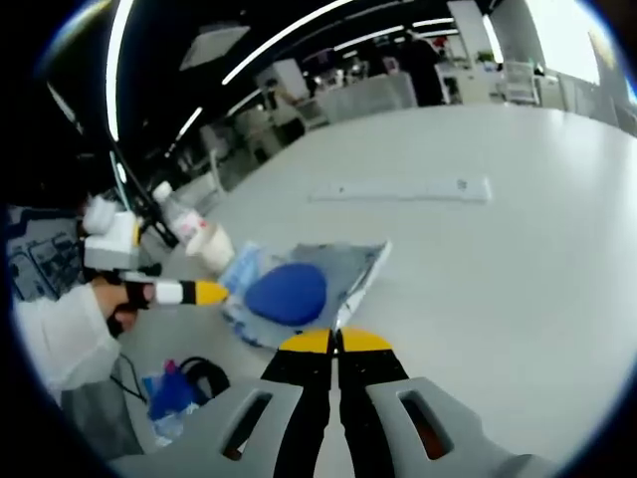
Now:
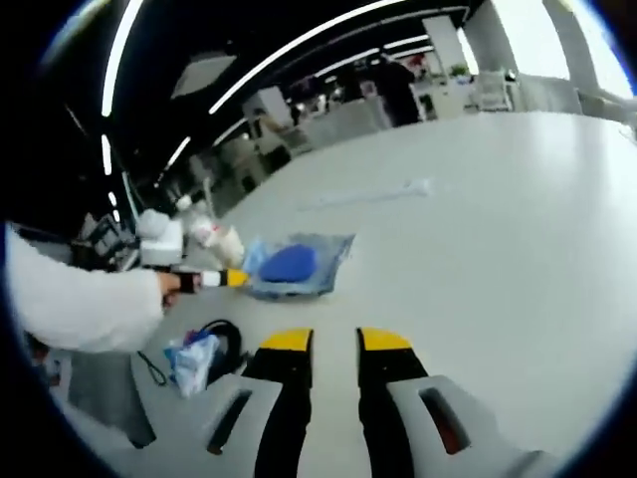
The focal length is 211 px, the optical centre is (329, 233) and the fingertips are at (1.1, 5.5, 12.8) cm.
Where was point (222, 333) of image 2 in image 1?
[202, 374]
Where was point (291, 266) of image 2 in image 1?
[291, 299]
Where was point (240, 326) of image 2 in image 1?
[222, 366]
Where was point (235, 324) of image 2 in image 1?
[216, 363]
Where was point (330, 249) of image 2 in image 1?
[347, 270]
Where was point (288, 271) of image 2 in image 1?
[286, 307]
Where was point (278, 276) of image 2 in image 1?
[271, 312]
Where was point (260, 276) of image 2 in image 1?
[245, 302]
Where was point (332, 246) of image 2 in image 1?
[350, 264]
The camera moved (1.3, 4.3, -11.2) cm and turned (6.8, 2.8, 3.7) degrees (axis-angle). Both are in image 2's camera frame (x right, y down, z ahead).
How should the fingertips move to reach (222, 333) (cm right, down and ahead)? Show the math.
Match in image 1: (202, 374)
Lens distortion: too large to triangulate
Depth ≈ 25.0 cm
Right of the camera ≈ -15.4 cm
Down from the camera ≈ 14.3 cm
Offset = (right, down, depth) - fingertips = (-15.4, 14.3, 25.0) - (1.1, 5.5, 12.8) = (-16.5, 8.8, 12.2) cm
Is that point where the fingertips would close? no
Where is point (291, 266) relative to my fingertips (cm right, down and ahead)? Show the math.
Match in image 1: (291, 299)
Lens distortion: small
Without the rotation = (291, 299) rotated by (-6.8, -2.8, -3.7) degrees = (284, 331)
Disparity in y = 331 - 266 = 65 px
Pixels from centre = 331 - 233 = 98 px
Depth = (focal length × move down - pixels from centre × move ahead) / disparity = (211 × 4.3 - 98 × (-11.2)) / 65 = (907.3 - (-1097.6)) / 65 = 2004.9 / 65 = 30.8 cm
Right of the camera ≈ -5.7 cm
Down from the camera ≈ 4.9 cm
Offset = (right, down, depth) - fingertips = (-5.7, 4.9, 30.8) - (1.1, 5.5, 12.8) = (-6.8, -0.6, 18.0) cm
Is that point where the fingertips would close? no
